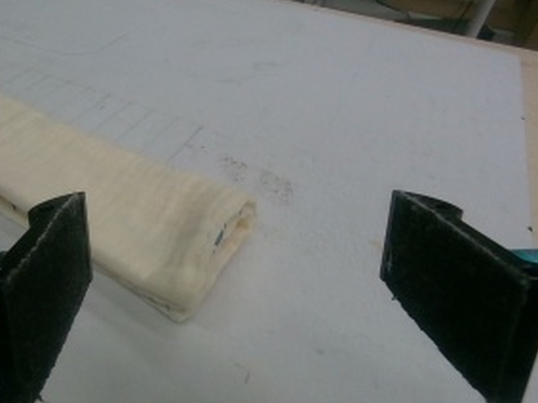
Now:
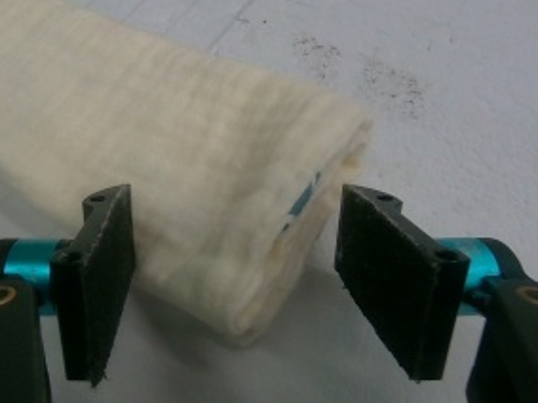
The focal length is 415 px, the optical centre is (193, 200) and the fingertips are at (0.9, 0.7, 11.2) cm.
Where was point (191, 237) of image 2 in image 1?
[158, 259]
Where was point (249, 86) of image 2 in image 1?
[191, 183]
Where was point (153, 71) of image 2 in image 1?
[135, 174]
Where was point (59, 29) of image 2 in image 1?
[80, 147]
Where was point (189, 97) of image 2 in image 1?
[156, 189]
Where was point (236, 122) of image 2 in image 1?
[181, 201]
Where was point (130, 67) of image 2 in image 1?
[122, 171]
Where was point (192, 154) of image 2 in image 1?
[156, 218]
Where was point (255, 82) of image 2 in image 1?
[194, 181]
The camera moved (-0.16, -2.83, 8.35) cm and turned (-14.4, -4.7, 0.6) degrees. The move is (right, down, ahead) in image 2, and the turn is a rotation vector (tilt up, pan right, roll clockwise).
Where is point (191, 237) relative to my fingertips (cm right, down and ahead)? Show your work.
Same point in image 1: (158, 259)
Lens distortion: small
Without the rotation = (158, 259) rotated by (14.4, 4.7, -0.6) degrees = (192, 154)
Shift in y = 154 - 237 = -83 px
Pixels from centre = 154 - 200 = -46 px
Depth = (focal length * move down - pixels from centre * move ahead) / shift = (415 * (-2.83) - (-46) * 8.35) / (-83) = (-1174.45 - (-384.1)) / (-83) = -790.35 / (-83) = 9.5 cm
Right of the camera = (x - centre x) * depth / focal length = (191 - 193) * 9.5 / 415 = 0.0 cm
Down from the camera = (y - centre y) * depth / focal length = (237 - 200) * 9.5 / 415 = 0.8 cm
Offset = (right, down, depth) - fingertips = (0.0, 0.8, 9.5) - (0.9, 0.7, 11.2) = (-0.9, 0.1, -1.7) cm
Is that point where the fingertips would close? yes
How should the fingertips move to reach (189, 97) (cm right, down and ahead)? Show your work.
Same point in image 1: (156, 189)
Lens distortion: small
Without the rotation = (156, 189) rotated by (14.4, 4.7, -0.6) degrees = (189, 82)
Shift in y = 82 - 97 = -15 px
Pixels from centre = 82 - 200 = -118 px
Depth = (focal length * move down - pixels from centre * move ahead) / shift = (415 * (-2.83) - (-118) * 8.35) / (-15) = (-1174.45 - (-985.3)) / (-15) = -189.15 / (-15) = 12.6 cm
Right of the camera = (x - centre x) * depth / focal length = (189 - 193) * 12.6 / 415 = -0.1 cm
Down from the camera = (y - centre y) * depth / focal length = (97 - 200) * 12.6 / 415 = -3.1 cm
Offset = (right, down, depth) - fingertips = (-0.1, -3.1, 12.6) - (0.9, 0.7, 11.2) = (-1.0, -3.8, 1.4) cm
Is that point where the fingertips would close? no
